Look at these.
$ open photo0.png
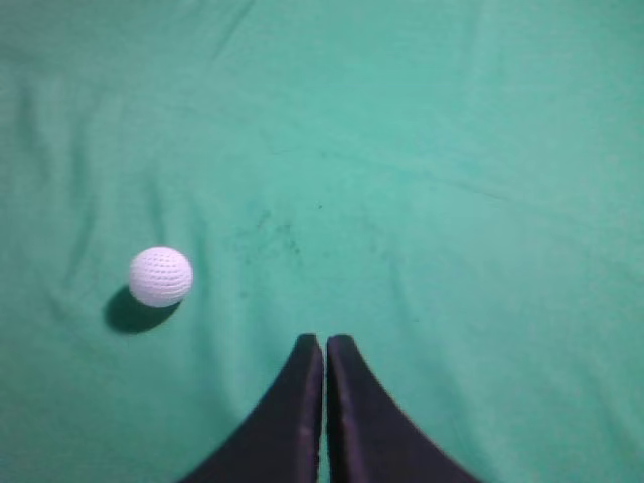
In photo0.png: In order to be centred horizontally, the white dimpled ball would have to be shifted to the right.
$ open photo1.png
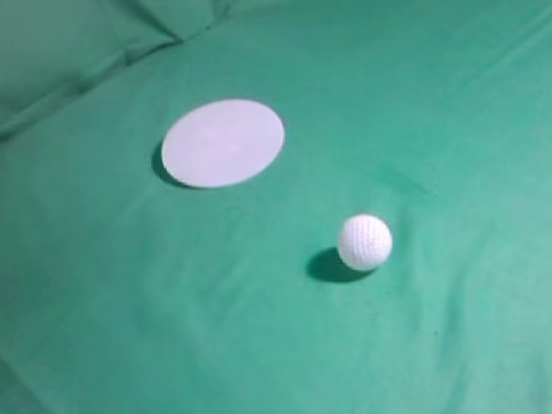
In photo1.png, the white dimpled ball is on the right.
